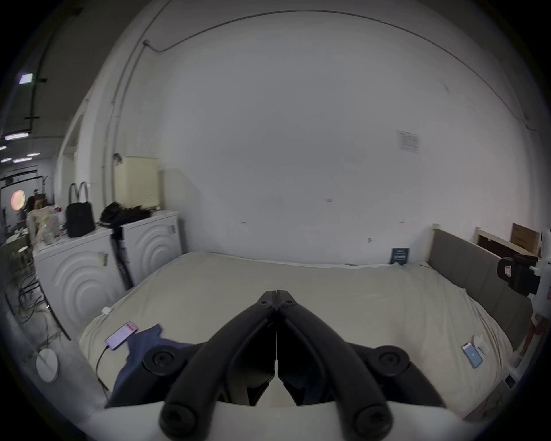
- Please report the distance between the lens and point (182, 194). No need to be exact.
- It's about 134 cm away.
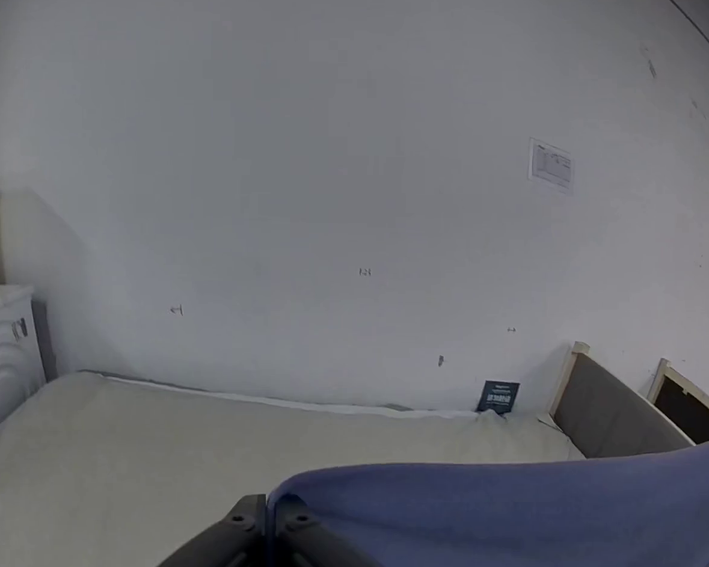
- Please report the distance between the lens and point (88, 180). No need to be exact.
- It's about 97 cm away.
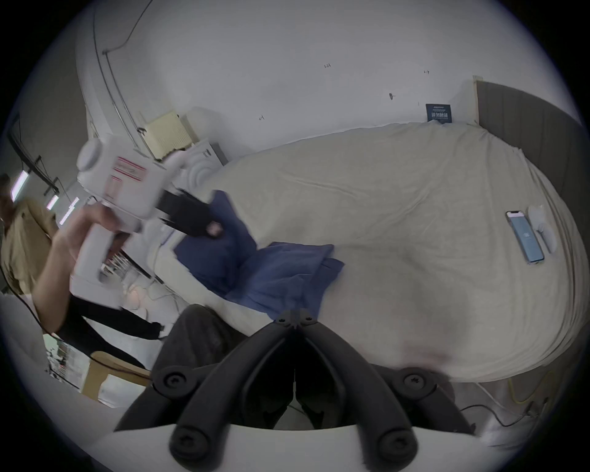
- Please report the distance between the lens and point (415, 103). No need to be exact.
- It's about 70 cm away.
